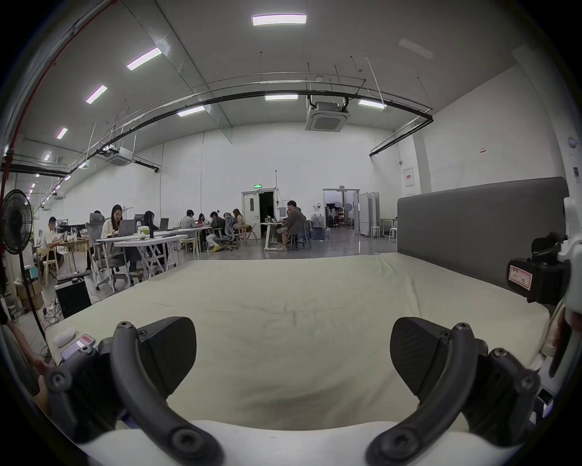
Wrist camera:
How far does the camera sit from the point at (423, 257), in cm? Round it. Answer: 106
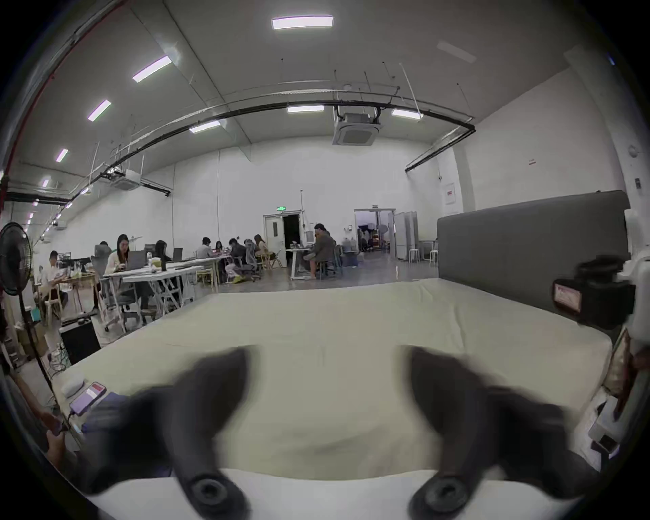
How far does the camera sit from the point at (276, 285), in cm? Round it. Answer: 429
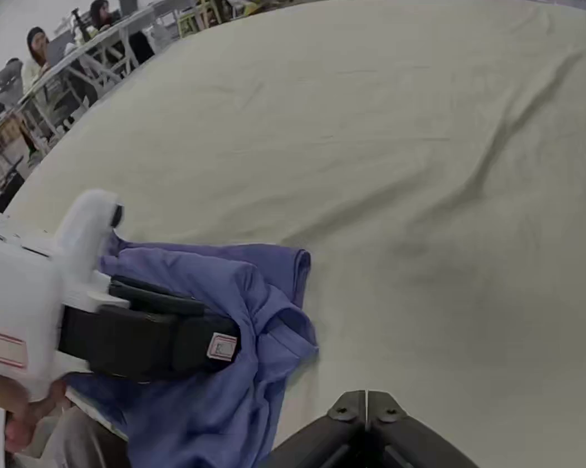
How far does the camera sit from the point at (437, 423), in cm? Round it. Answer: 17
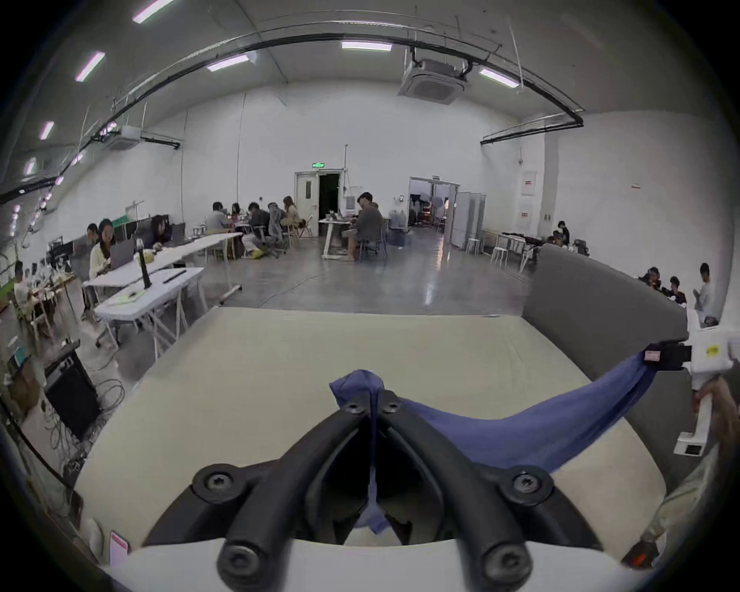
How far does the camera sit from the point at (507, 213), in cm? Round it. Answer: 673
